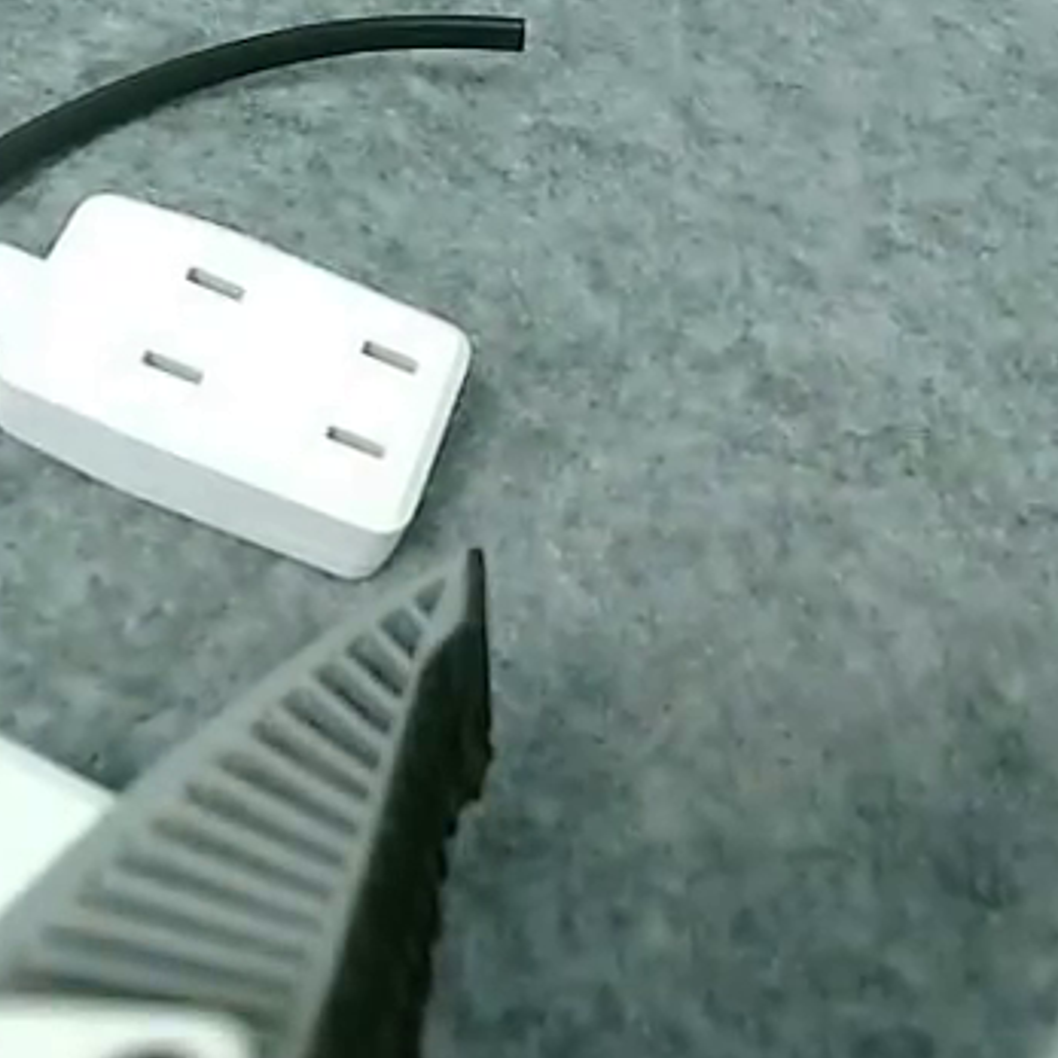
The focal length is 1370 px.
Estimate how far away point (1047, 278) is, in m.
0.241
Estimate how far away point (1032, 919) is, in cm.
18.0
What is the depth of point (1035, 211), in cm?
24.8
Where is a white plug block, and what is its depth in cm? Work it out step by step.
Pixel: (205, 370)
Edge pixels: (149, 501), (252, 240)
Apparent size = sqrt((252 - 149)^2 + (501 - 240)^2) = 281 px
True size: about 3.3 cm
Distance = focal length * true size / apparent size = 1370 * 3.3 / 281 = 16.1 cm
